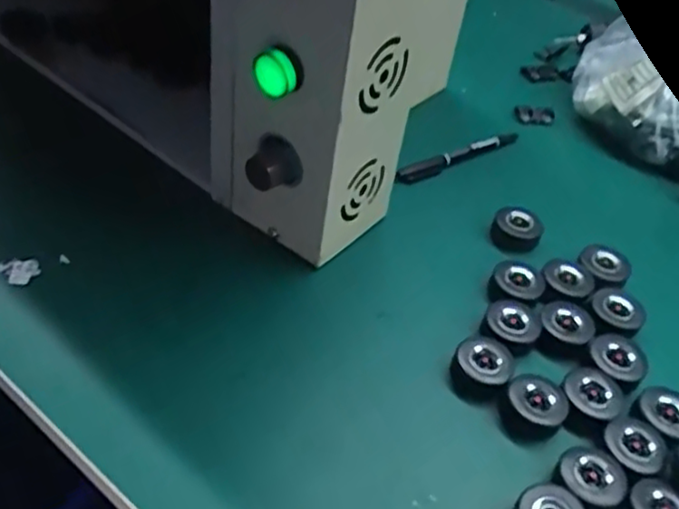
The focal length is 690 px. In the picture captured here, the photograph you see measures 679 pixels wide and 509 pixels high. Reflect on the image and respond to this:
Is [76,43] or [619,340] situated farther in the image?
[76,43]

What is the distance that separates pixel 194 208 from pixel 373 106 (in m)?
0.30

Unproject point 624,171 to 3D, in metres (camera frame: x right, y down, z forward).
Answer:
(0.264, -0.077, 0.642)

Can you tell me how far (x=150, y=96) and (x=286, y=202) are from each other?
31.5cm

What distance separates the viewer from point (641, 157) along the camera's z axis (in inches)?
24.69

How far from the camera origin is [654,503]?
37.8 cm

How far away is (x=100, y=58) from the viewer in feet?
2.17

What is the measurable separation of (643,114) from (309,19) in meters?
0.37

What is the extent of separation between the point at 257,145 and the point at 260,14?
0.289 feet

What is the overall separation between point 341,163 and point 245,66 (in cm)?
8.6

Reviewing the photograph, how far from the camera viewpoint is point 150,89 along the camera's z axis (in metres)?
0.71

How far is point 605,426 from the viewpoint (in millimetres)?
412

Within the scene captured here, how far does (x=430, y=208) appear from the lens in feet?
1.86

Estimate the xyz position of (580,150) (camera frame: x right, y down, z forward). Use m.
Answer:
(0.228, -0.098, 0.653)

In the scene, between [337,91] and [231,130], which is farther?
[231,130]

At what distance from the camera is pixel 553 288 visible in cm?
49.1

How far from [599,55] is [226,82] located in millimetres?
396

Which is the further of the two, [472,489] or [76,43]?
[76,43]

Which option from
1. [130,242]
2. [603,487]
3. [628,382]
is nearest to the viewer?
[603,487]

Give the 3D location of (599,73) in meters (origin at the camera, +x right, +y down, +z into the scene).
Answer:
(0.248, -0.173, 0.660)

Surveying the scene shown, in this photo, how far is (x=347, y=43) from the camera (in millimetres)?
373

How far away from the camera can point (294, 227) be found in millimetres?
485

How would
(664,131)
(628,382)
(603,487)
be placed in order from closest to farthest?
(603,487), (628,382), (664,131)
